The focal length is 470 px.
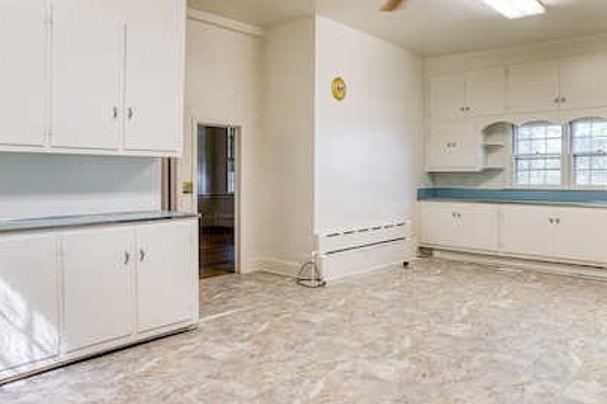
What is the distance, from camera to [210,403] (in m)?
2.66

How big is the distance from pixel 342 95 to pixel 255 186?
1.59 metres

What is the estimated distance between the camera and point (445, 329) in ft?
12.8

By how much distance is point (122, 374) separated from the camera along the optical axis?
303 centimetres

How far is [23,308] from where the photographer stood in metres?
2.92

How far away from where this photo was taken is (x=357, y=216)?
6.13 metres

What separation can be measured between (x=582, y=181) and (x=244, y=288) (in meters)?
4.77

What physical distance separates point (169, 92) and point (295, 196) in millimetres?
2288

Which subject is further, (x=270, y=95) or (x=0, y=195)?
(x=270, y=95)

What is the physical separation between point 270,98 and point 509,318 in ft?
12.1

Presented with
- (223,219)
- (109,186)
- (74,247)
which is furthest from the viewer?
(223,219)

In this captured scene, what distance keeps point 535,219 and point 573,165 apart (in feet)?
3.33

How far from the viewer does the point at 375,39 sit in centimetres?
628

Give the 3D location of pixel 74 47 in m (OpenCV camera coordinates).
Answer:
(-1.58, -1.07, 3.24)

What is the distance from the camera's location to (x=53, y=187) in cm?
350

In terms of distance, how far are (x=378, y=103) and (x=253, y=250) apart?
2.61 meters

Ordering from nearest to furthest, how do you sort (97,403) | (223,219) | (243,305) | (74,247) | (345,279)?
(97,403)
(74,247)
(243,305)
(345,279)
(223,219)

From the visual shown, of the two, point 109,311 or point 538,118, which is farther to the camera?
point 538,118

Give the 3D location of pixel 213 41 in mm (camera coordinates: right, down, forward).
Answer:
(-1063, -1892, 5511)

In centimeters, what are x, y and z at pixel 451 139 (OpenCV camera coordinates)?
(227, -97, 722)

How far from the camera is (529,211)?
6285 millimetres

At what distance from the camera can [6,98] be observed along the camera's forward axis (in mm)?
2941

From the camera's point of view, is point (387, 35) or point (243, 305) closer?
point (243, 305)
